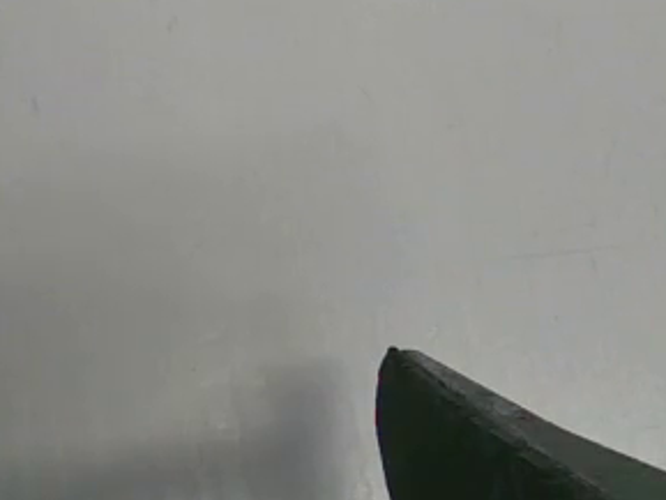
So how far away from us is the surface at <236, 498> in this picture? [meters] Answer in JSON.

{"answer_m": 0.181}

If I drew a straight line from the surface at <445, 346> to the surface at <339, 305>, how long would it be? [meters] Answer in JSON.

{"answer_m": 0.021}

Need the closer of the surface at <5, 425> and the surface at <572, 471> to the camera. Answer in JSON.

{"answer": "surface at <572, 471>"}

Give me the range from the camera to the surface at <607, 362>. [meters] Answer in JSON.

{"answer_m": 0.201}

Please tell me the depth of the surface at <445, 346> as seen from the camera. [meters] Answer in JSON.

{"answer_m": 0.196}

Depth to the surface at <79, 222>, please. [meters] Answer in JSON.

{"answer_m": 0.191}

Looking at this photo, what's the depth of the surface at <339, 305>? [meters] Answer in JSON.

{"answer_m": 0.195}

